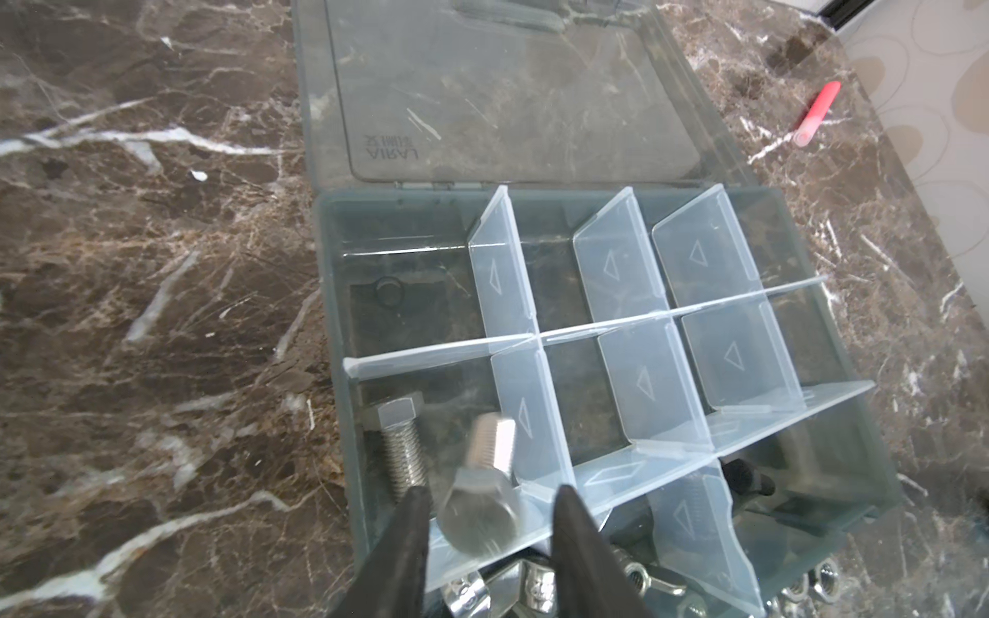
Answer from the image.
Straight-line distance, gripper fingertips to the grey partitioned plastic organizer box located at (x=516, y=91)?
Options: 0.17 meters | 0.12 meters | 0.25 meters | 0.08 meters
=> 0.25 meters
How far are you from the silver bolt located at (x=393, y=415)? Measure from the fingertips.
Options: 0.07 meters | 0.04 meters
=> 0.07 meters
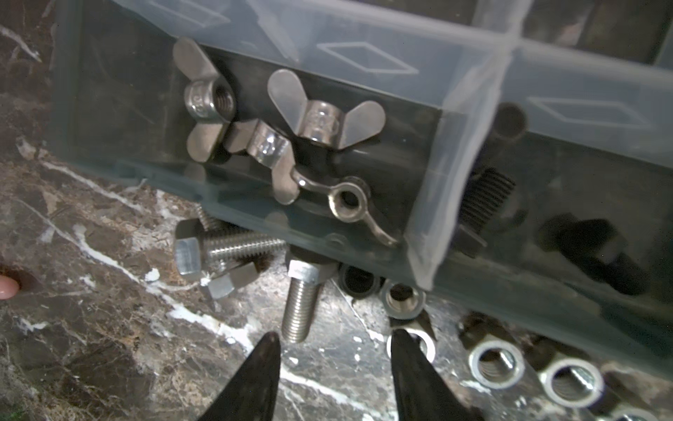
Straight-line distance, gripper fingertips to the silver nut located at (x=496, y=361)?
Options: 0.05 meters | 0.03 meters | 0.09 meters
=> 0.09 meters
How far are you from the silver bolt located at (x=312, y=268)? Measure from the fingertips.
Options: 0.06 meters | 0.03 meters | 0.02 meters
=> 0.03 meters
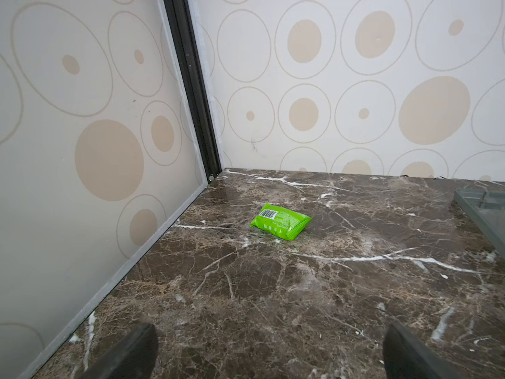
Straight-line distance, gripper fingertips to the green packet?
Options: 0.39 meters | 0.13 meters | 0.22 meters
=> 0.22 meters
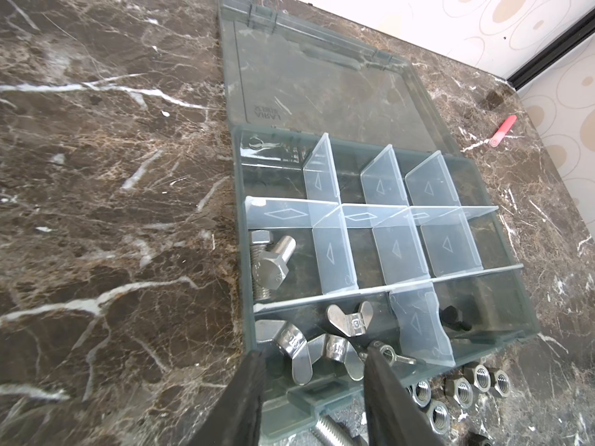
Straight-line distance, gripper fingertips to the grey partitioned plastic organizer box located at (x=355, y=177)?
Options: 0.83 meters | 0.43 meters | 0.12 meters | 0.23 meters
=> 0.23 meters
